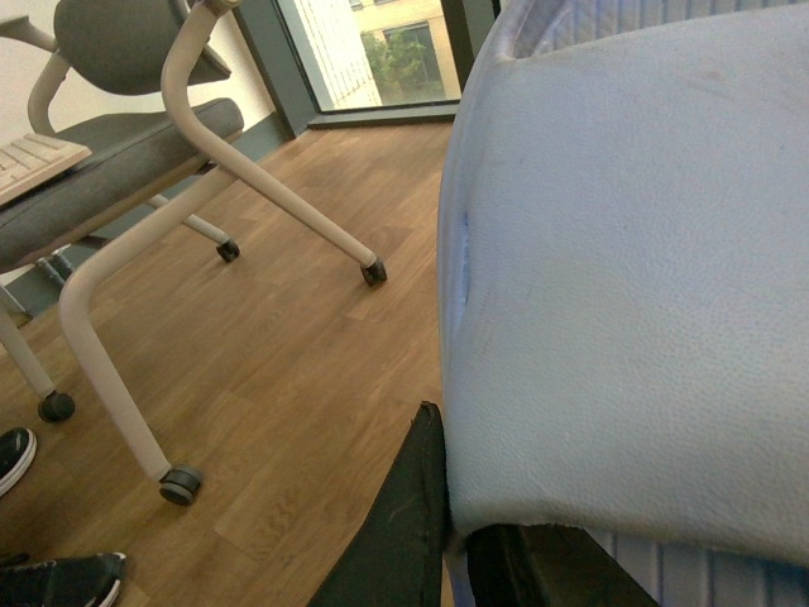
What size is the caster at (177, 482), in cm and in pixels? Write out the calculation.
Real size: about 5.1 cm
Edges: (164, 476), (196, 491)
Size in the image = sqrt((196 - 164)^2 + (491 - 476)^2) = 35 px
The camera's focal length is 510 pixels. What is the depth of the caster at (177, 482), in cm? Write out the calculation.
Depth = focal length * real size / size in the image = 510 * 5.1 / 35 = 74.3 cm
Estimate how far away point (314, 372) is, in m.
0.907
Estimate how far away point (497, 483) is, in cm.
6.7
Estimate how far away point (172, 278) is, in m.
1.375
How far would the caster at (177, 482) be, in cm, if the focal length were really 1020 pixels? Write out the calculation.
Depth = focal length * real size / size in the image = 1020 * 5.1 / 35 = 148.6 cm
